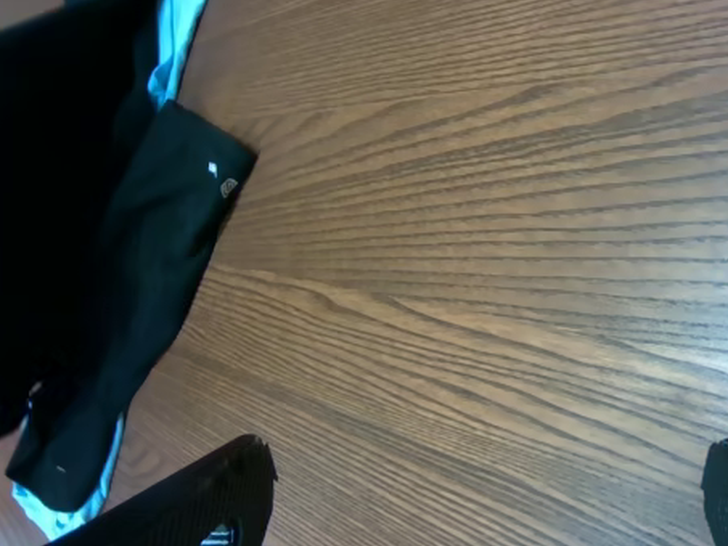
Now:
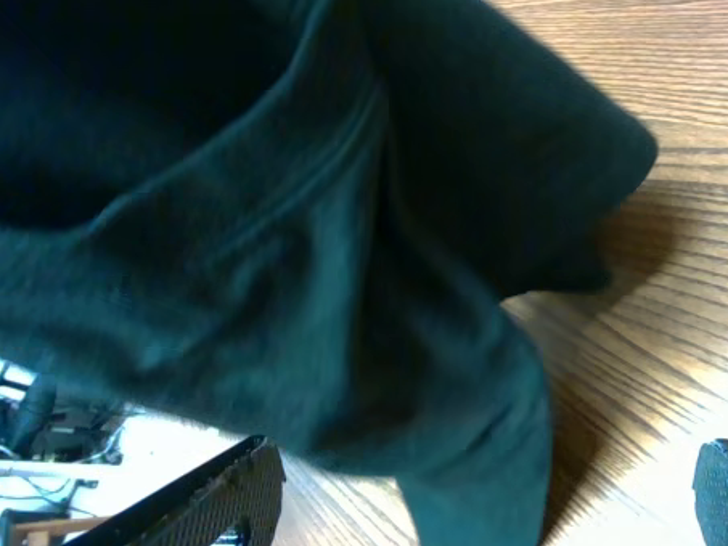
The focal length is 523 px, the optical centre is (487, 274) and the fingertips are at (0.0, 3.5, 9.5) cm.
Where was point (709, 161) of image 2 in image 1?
[457, 128]
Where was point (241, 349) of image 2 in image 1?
out of view
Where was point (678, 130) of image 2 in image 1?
[427, 106]
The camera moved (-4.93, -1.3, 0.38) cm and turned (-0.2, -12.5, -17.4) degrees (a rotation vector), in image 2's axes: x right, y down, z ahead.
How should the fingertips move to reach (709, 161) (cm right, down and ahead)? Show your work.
Match in image 1: (457, 128)
Lens distortion: small
Without the rotation = (457, 128) rotated by (0.2, 12.5, 17.4) degrees = (617, 138)
Disparity in x = 617 − 709 = -92 px
Pixels from centre = 617 − 487 = 130 px
Depth = (focal length × move right − pixels from centre × move ahead) / disparity = (523 × (-4.93) − 130 × 0.38) / (-92) = (-2578.39 − 49.4) / (-92) = -2627.79 / (-92) = 28.6 cm
Right of the camera = (x − centre x) × depth / focal length = (709 − 487) × 28.6 / 523 = 12.1 cm
Down from the camera = (y − centre y) × depth / focal length = (161 − 274) × 28.6 / 523 = -6.2 cm
From the fingertips = (right, down, depth) − fingertips = (12.1, -6.2, 28.6) − (0.0, 3.5, 9.5) = (12.1, -9.7, 19.1) cm
Between the fingers? no
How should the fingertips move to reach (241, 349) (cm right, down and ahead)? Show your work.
Match in image 1: out of view, so can't triangulate
Depth by eye ≈ 15.7 cm
Right of the camera = (x − centre x) × depth / focal length = (241 − 487) × 15.7 / 523 = -7.4 cm
Down from the camera = (y − centre y) × depth / focal length = (349 − 274) × 15.7 / 523 = 2.3 cm
From the fingertips = (right, down, depth) − fingertips = (-7.4, 2.3, 15.7) − (0.0, 3.5, 9.5) = (-7.4, -1.2, 6.2) cm
Between the fingers? no
